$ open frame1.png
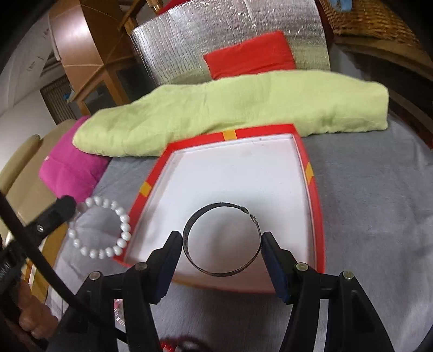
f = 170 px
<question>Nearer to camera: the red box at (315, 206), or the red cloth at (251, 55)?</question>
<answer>the red box</answer>
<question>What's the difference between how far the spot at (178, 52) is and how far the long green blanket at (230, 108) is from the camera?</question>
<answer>~33.4 centimetres</answer>
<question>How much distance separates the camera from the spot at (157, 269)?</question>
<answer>~7.6 centimetres</answer>
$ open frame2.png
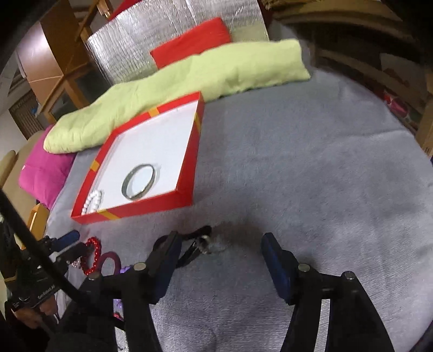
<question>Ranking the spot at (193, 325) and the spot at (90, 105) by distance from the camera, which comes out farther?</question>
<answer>the spot at (90, 105)</answer>
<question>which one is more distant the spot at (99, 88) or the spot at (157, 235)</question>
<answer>the spot at (99, 88)</answer>
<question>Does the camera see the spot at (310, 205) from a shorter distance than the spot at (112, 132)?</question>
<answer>yes</answer>
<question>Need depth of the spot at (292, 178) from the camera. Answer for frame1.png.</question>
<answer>~21.5 centimetres</answer>
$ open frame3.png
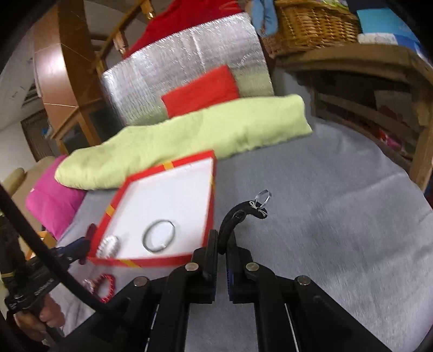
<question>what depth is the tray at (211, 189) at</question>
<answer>~27.3 centimetres</answer>
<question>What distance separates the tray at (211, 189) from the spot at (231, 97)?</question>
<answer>~65.7 centimetres</answer>
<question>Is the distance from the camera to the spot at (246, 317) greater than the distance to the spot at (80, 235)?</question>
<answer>no</answer>
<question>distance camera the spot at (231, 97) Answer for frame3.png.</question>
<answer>~73.5 centimetres</answer>
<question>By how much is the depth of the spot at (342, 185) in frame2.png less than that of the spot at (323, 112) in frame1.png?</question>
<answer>9.9 centimetres</answer>
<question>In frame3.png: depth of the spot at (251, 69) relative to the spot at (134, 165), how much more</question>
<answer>~29.7 centimetres</answer>
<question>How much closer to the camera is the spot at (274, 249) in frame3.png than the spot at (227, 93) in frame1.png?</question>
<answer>13.3 centimetres</answer>
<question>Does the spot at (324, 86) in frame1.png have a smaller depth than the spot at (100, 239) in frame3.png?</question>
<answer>yes</answer>
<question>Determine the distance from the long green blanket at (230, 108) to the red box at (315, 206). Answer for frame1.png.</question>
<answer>~24.9 centimetres</answer>
